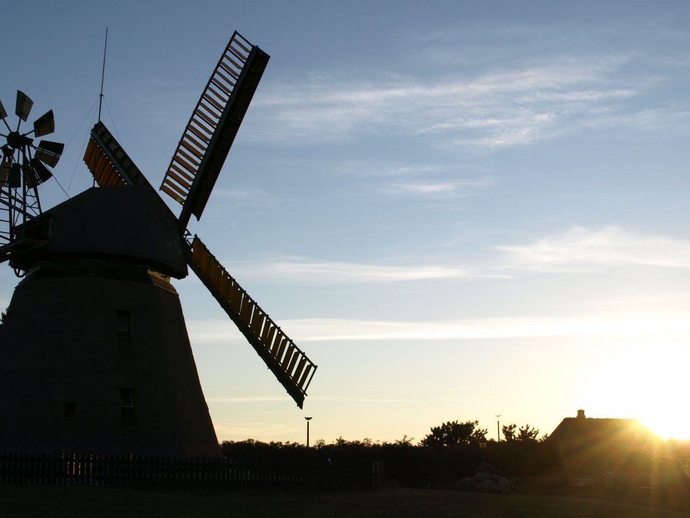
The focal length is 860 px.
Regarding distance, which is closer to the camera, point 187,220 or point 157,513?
point 157,513

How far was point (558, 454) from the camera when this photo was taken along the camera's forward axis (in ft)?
182

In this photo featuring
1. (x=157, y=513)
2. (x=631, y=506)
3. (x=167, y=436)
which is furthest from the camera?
(x=631, y=506)

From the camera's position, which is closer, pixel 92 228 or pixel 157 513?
pixel 157 513

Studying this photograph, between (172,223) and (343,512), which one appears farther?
(172,223)

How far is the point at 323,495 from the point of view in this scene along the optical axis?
2596 cm

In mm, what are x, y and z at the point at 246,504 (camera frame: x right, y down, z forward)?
(-2515, 6302, 21864)

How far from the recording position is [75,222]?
24.6 metres

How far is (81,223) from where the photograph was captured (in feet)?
80.9

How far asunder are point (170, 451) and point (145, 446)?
0.76 metres

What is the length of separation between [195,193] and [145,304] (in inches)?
160

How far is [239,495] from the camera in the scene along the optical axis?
24071mm

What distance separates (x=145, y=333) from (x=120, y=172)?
23.6ft

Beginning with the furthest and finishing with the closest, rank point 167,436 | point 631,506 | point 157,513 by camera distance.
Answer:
point 631,506
point 167,436
point 157,513

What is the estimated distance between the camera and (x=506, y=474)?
5051 cm

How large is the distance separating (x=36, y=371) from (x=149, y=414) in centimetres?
331

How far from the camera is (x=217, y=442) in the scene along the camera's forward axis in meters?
27.2

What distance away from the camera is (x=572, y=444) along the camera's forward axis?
221ft

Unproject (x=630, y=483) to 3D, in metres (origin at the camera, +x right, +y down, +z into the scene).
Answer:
(14.04, 11.01, 42.12)

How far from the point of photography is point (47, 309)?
2434 cm

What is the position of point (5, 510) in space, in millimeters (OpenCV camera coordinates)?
(-6915, 5121, 17305)

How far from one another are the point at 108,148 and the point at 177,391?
9.97 m

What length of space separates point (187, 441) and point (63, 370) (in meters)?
4.13
